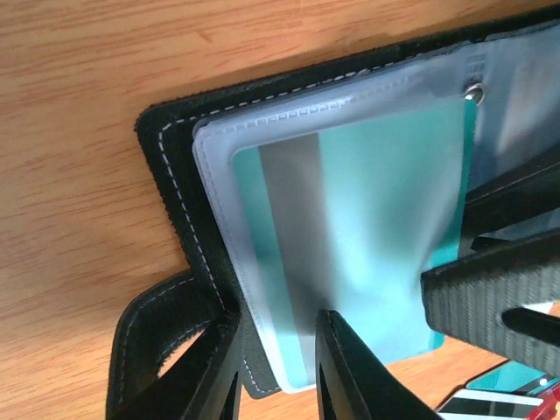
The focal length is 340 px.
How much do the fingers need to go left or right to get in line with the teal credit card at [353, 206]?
1.7 centimeters right.
